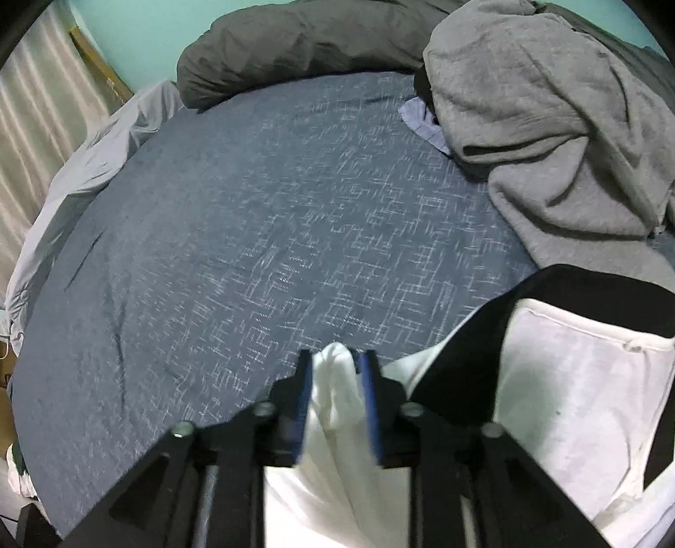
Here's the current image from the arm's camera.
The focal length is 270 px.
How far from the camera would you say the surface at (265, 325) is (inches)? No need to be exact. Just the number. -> 7
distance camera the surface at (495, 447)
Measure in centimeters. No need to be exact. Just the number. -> 5
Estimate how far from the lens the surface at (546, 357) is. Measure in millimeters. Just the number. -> 118
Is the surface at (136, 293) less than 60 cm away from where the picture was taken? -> yes
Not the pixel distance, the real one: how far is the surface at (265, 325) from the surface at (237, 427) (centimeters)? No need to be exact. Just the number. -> 13
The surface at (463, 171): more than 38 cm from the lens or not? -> no
